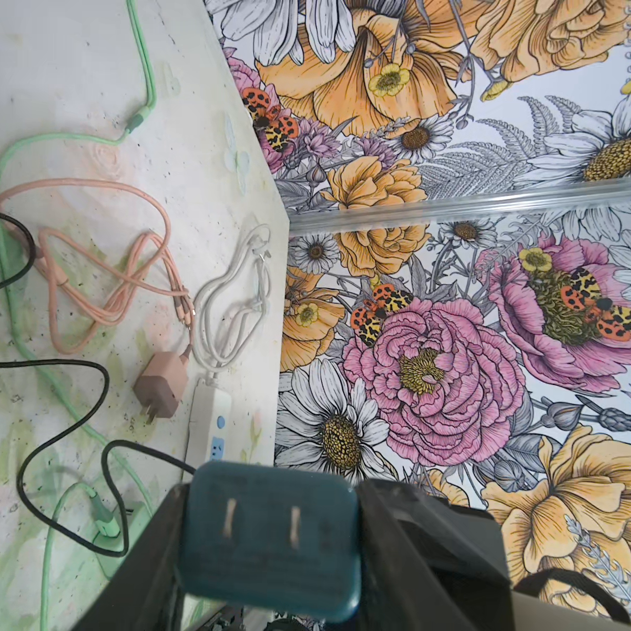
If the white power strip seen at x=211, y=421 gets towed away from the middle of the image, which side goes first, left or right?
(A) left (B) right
A
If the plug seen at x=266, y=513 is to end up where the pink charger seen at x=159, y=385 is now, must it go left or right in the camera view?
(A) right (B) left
B
